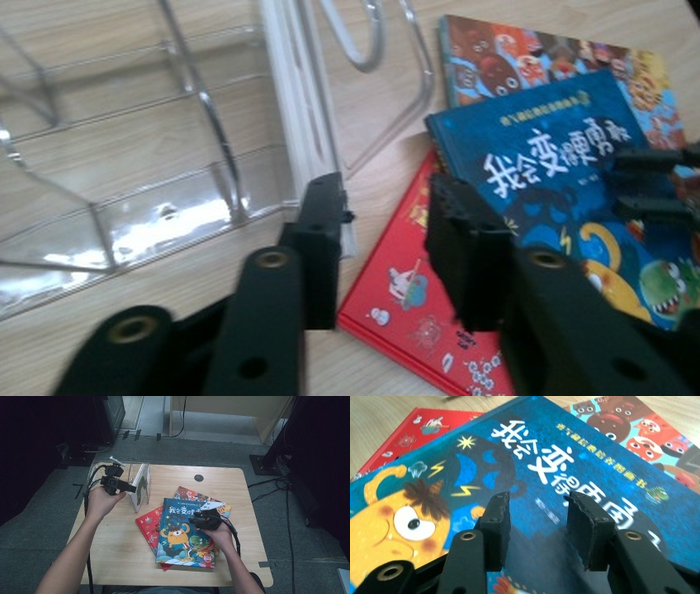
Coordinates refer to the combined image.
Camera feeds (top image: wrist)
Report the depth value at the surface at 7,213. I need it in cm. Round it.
Maybe 21 cm.
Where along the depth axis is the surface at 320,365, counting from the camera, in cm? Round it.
The depth is 24 cm.
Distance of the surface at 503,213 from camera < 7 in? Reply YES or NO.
NO
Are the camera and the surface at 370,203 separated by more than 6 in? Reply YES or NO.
YES
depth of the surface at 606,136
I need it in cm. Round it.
The depth is 32 cm.
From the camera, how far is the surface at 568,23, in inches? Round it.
Its depth is about 15 in.
